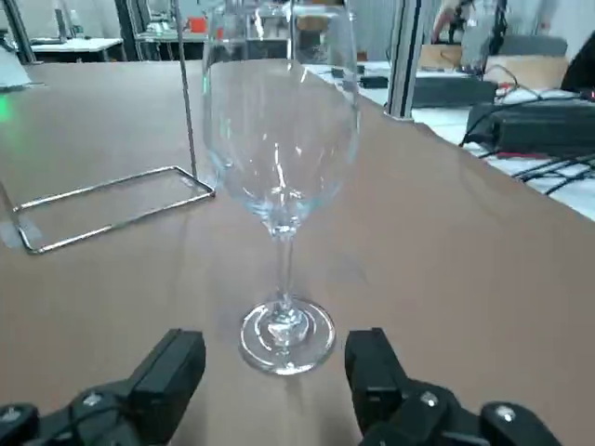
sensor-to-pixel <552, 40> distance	178 centimeters.
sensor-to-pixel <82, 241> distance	35 centimeters.
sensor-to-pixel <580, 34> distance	368 centimeters.
